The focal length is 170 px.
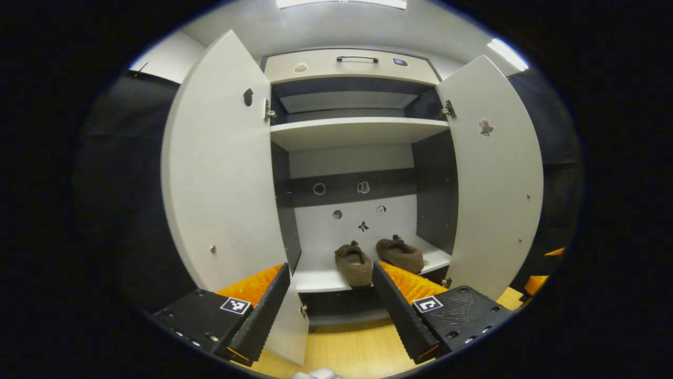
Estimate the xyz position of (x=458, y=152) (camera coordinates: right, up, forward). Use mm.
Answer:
(311, 113, 332)

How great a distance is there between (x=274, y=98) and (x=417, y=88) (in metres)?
0.413

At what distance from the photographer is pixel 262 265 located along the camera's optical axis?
22.1 cm

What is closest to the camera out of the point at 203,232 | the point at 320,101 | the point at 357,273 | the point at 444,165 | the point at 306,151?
the point at 203,232

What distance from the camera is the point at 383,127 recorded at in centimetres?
37.1

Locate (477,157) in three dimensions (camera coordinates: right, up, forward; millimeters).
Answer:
(315, 87, 265)

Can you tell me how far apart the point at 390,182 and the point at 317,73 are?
49.1cm

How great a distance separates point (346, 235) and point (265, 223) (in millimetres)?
410

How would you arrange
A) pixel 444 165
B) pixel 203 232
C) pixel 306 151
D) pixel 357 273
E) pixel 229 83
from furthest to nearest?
pixel 306 151 > pixel 444 165 > pixel 357 273 > pixel 229 83 > pixel 203 232

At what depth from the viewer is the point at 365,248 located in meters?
0.603

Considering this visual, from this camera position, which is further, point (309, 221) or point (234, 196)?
point (309, 221)

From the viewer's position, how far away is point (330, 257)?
1.789 feet

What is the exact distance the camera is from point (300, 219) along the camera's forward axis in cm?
60.8

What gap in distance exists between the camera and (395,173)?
2.029ft

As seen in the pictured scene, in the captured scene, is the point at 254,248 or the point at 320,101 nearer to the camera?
the point at 254,248

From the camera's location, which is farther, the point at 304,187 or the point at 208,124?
the point at 304,187

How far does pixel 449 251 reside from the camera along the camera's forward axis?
0.387 meters

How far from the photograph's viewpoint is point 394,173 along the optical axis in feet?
2.028

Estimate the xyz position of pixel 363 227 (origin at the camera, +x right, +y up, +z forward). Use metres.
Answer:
(0.108, -0.154, 0.625)

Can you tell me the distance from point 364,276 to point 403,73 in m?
0.597

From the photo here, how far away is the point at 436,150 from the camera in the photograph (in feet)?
1.444

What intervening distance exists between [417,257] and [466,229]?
0.498ft

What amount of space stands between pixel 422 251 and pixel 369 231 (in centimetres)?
22.6
